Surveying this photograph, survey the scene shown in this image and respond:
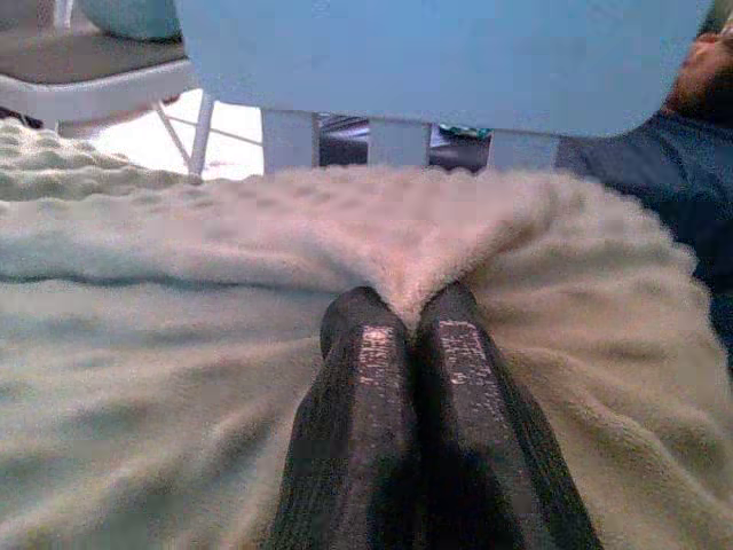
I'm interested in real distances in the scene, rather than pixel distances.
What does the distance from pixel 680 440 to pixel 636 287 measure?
2.16 inches

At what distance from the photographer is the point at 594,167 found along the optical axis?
0.739 m

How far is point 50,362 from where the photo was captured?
0.352ft

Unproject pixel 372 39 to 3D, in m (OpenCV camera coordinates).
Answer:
(0.003, -0.151, 0.304)

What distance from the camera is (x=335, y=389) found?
0.214ft

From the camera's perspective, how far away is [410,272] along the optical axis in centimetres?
9.8

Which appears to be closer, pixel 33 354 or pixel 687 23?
pixel 33 354

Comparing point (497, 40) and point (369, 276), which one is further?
point (497, 40)

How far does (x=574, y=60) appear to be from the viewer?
11.03 inches

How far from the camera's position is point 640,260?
5.82 inches

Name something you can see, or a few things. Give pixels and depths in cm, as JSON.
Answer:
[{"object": "pillow", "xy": [229, 298], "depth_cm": 12.0}]

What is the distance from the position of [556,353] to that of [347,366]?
0.056m

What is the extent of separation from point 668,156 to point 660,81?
0.586 metres

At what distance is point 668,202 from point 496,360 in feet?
2.518

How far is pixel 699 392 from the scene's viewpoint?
0.101m

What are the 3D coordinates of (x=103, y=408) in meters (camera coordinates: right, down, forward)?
(-0.052, 0.027, 0.092)

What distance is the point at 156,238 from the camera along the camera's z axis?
133mm

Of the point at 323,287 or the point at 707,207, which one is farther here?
the point at 707,207
